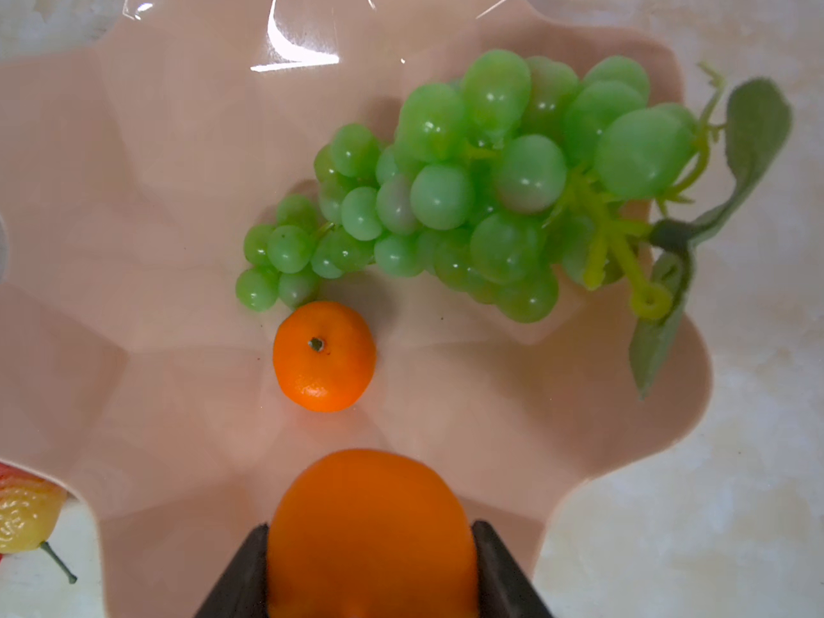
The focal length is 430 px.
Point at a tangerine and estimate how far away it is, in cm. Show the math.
Location: (369, 556)
Opposite edges: (267, 576), (477, 576)
Size in pixels = 477 - 267 = 210 px
Physical size ≈ 3.9 cm
Distance from the camera = focal length × physical size / size in pixels = 430 × 3.9 / 210 = 8.0 cm
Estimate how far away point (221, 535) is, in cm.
15.8
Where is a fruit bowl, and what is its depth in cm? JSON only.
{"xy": [134, 142], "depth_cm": 18.4}
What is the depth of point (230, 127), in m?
0.20
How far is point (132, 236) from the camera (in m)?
0.19
